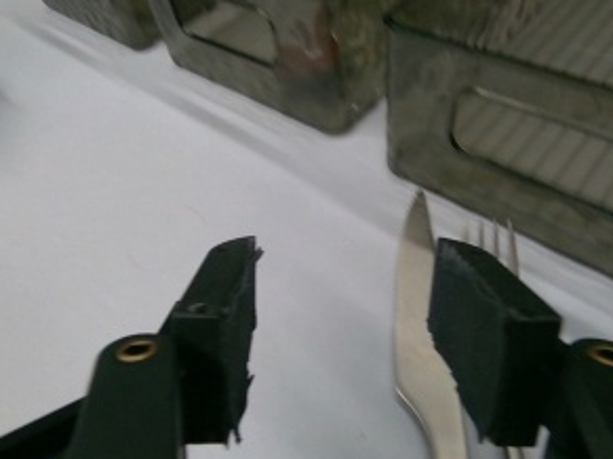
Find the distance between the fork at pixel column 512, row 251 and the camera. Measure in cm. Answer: 18.7 cm
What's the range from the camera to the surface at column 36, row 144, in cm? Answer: 28.1 cm
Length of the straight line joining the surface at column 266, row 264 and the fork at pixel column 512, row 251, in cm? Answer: 10.3 cm
